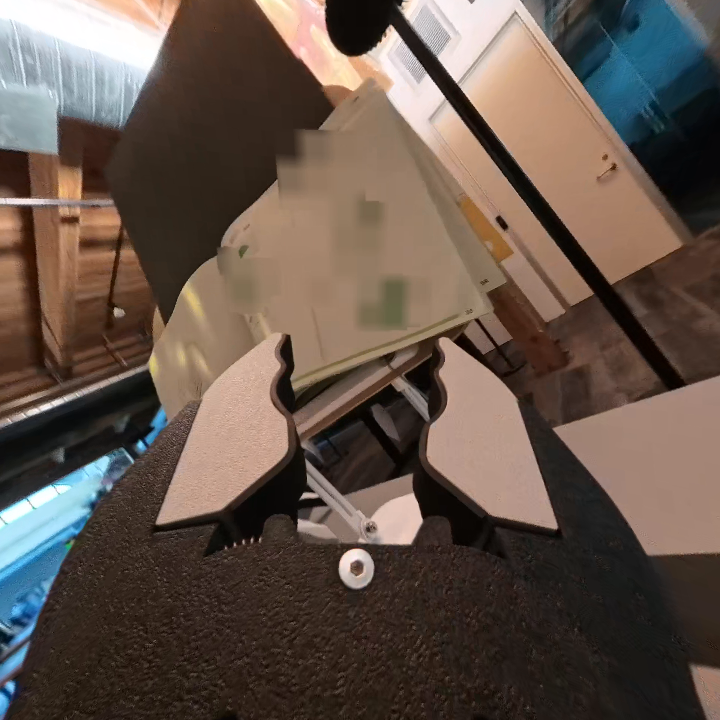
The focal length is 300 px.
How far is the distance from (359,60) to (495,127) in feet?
4.526

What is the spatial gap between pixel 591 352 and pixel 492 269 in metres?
2.340

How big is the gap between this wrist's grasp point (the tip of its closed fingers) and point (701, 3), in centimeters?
388.6

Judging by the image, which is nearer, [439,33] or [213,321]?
[213,321]

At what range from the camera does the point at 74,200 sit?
2.002 meters

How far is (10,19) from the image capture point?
1.073 meters

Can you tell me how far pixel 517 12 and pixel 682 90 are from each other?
1401 mm

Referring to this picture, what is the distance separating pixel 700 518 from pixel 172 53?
586 millimetres

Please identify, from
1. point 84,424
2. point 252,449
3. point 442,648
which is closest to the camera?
point 442,648

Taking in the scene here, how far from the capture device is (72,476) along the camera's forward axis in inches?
194.34

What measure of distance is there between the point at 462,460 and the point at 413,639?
0.123ft

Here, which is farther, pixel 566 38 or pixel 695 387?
pixel 566 38

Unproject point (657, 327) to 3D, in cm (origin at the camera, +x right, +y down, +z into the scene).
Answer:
(172.7, -18.8, 175.1)

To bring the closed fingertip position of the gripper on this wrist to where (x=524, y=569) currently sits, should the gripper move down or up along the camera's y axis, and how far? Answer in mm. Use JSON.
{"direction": "down", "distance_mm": 46}

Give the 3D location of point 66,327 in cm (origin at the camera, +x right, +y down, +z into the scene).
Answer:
(-316.4, -35.3, 325.3)

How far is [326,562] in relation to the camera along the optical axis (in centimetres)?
5.0

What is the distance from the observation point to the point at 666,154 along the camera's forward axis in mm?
2397

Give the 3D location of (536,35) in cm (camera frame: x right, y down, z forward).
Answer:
(143.7, -264.5, 246.5)

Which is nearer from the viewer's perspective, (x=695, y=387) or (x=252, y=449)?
(x=252, y=449)

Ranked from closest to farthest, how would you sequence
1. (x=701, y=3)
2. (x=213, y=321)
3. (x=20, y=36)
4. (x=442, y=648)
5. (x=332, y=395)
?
(x=442, y=648) < (x=332, y=395) < (x=213, y=321) < (x=20, y=36) < (x=701, y=3)

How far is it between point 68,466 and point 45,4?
580.3cm

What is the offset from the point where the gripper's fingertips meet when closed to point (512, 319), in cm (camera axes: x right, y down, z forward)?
(106.0, -27.1, 195.7)

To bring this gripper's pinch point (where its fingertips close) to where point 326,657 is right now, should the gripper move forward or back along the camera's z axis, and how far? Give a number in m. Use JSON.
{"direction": "back", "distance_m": 0.103}

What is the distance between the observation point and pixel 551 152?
271.5 cm

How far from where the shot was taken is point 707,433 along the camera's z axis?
194 mm

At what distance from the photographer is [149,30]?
1.429 meters

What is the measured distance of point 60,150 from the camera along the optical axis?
1890mm
